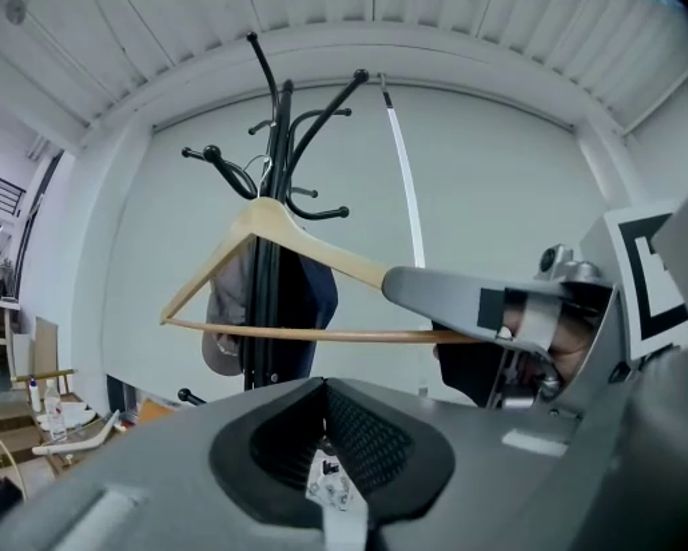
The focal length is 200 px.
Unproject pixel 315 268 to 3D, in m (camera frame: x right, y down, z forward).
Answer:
(-0.044, -0.012, 0.316)

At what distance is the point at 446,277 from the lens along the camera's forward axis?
0.11m

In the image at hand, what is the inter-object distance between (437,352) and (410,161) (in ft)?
3.18

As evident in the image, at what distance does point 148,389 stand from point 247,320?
3.459 feet

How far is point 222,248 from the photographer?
0.776ft

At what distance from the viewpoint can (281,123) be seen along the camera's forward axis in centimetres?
34.1

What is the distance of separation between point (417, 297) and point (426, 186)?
2.925 ft

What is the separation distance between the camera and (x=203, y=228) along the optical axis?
82.6cm

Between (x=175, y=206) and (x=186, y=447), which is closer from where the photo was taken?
(x=186, y=447)

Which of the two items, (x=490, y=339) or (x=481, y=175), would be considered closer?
(x=490, y=339)

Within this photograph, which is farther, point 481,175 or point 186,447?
point 481,175

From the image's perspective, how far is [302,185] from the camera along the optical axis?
2.781 ft

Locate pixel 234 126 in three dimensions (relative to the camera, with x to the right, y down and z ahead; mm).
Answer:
(-651, -930, 974)

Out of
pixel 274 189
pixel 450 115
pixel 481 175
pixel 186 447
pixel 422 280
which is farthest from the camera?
pixel 450 115

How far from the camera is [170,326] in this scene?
28.68 inches

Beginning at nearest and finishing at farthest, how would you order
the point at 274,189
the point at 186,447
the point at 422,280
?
the point at 186,447 → the point at 422,280 → the point at 274,189

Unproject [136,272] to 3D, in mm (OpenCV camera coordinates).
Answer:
(-1145, -27, 794)

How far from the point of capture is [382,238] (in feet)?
2.58

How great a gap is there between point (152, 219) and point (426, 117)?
1681 millimetres

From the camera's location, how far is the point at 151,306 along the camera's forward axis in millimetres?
751

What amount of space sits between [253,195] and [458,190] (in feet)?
3.00

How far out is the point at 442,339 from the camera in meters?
0.13

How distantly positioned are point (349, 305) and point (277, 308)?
1.586 feet
